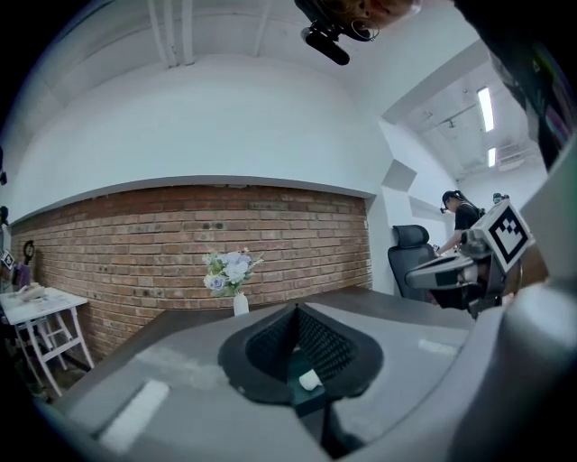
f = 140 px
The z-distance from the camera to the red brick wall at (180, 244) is 58.6 centimetres.
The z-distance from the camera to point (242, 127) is 62.9 centimetres.
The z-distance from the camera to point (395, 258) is 68.7 centimetres.
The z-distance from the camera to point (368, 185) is 87.5 centimetres.
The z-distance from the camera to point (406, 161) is 78.7 centimetres.
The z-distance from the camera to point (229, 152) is 59.2 centimetres.
